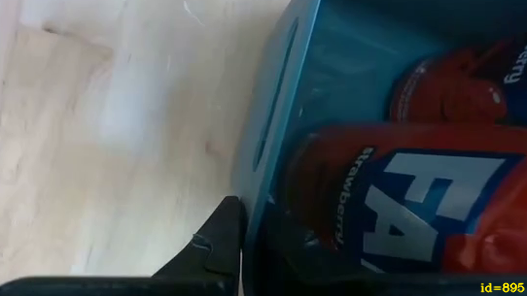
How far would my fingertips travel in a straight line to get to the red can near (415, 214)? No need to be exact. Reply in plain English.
The red can near (415, 214) is 5 centimetres away.
